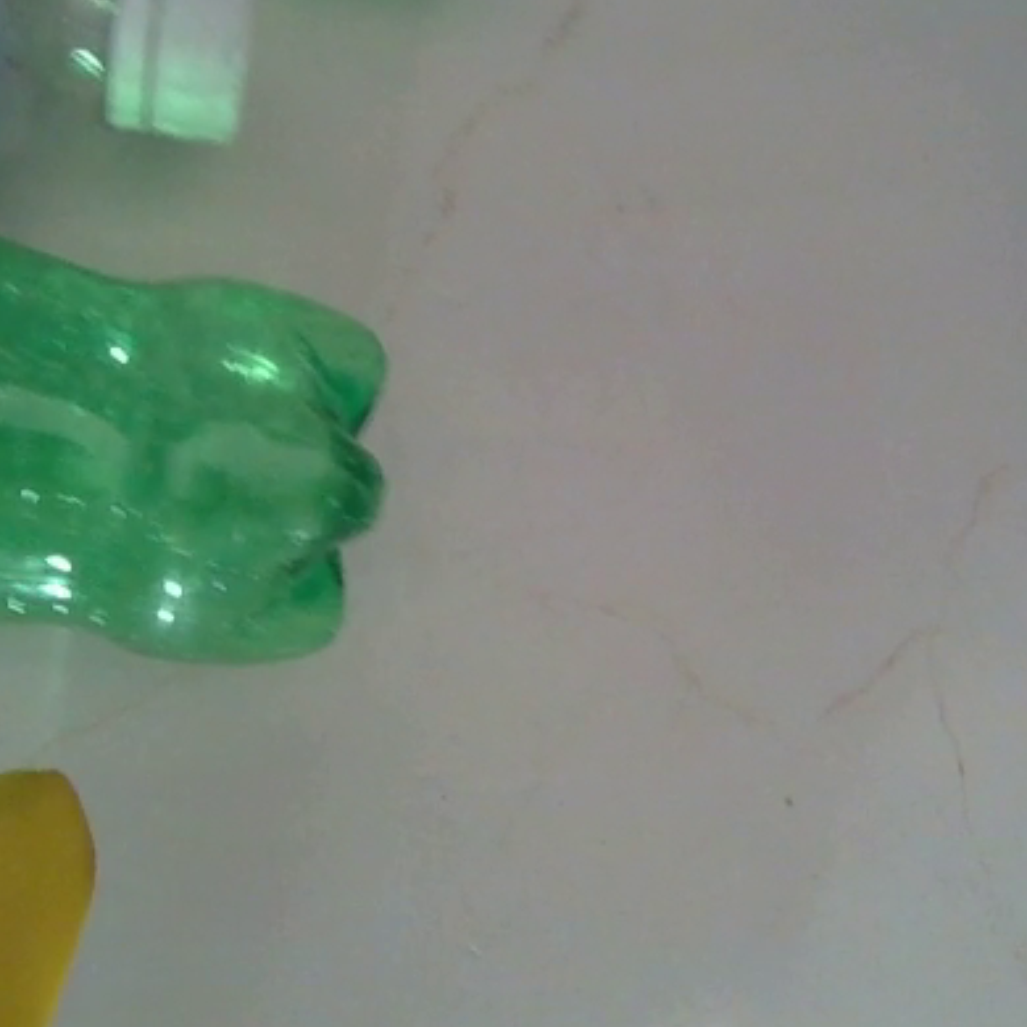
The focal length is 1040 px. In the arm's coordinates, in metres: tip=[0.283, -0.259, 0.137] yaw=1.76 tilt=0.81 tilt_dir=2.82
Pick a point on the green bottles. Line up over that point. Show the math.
Green bottles: pixel (85, 462)
Where the gripper would land: (319, 751)
Gap right in the image ≈ -0.046 m
Gap up in the image ≈ 0.043 m
Image right, in the arm's axes = (cos(yaw), sin(yaw)) = (cos(1.76), sin(1.76)) = (-0.188, 0.982)
Image up, in the arm's axes = (-sin(yaw), cos(yaw)) = (-0.982, -0.188)
Move = gap right * image right + gap up * image up = -0.046 * (-0.188, 0.982) + 0.043 * (-0.982, -0.188) = (-0.034, -0.053) m
Target = tip + move = (0.283, -0.259) + (-0.034, -0.053) = (0.249, -0.312) m
Distance to move = sqrt((-0.034)^2 + (-0.053)^2) = 0.063 m
Lined up before moving (within 0.02 m)? 0.063 >= 0.02, so no
